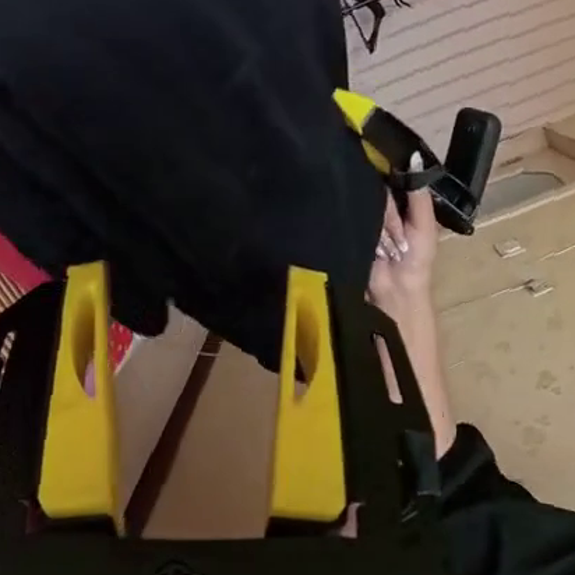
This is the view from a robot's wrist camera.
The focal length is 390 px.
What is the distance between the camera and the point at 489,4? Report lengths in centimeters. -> About 183.1 cm.
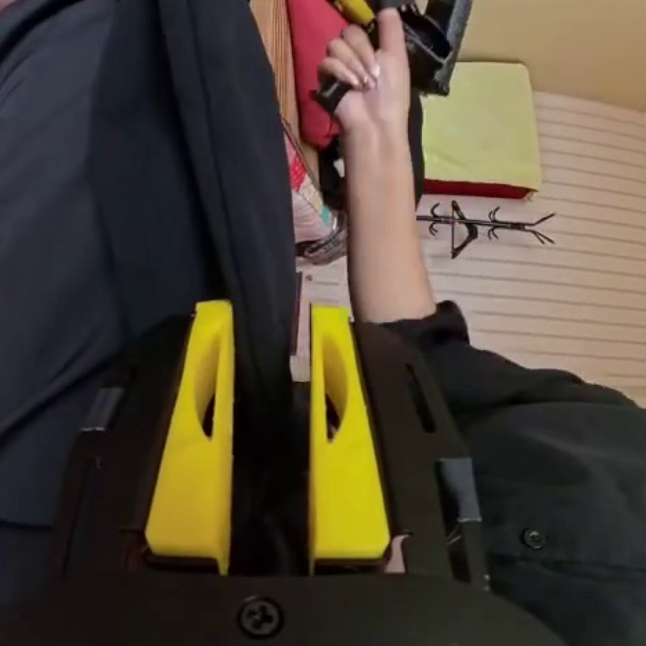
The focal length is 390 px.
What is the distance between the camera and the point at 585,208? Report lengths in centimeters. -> About 256.7 cm.
